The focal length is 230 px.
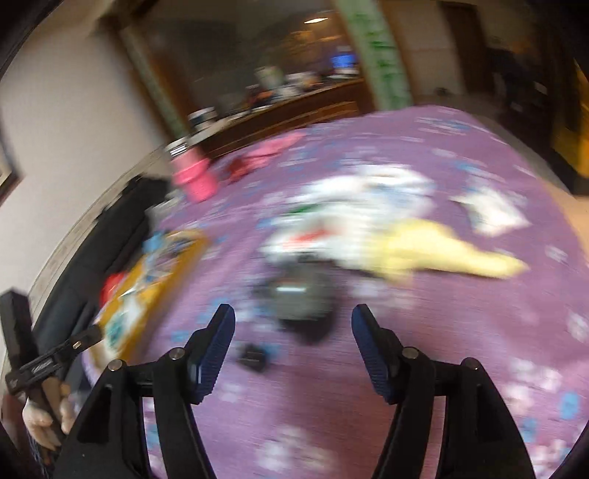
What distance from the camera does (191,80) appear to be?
121.9cm

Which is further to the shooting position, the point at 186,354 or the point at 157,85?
the point at 157,85

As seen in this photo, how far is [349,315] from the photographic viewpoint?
20.0cm

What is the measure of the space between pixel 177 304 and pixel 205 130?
1402mm

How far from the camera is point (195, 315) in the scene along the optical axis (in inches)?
10.90

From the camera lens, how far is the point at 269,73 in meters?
1.112

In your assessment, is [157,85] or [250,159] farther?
[157,85]

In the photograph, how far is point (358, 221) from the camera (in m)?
0.215

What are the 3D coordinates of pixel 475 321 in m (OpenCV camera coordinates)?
(0.155, 0.063, 0.138)

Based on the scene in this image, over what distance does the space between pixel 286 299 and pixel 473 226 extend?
0.742 feet

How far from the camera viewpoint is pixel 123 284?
37.1 centimetres

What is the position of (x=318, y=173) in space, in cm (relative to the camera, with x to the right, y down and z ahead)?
(5.0, -15.0, 43.6)

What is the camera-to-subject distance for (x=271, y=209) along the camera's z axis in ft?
1.282

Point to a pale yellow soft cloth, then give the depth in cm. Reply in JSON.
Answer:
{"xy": [442, 254], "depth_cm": 16.9}

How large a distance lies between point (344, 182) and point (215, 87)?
155.1 centimetres

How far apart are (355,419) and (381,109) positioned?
1.307 meters

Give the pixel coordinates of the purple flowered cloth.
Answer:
(485, 325)

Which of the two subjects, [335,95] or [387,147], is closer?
[387,147]

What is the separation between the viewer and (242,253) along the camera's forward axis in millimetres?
337
